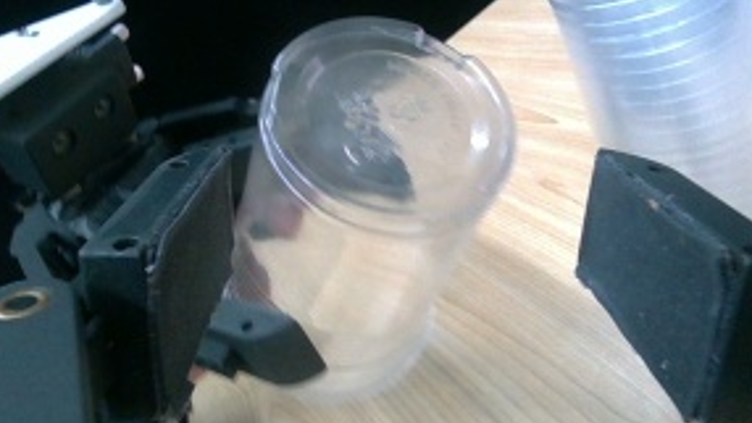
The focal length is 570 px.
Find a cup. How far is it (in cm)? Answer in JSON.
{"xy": [385, 143], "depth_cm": 10.9}
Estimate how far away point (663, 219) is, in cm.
7.9
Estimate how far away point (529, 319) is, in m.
0.301
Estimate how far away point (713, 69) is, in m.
0.143
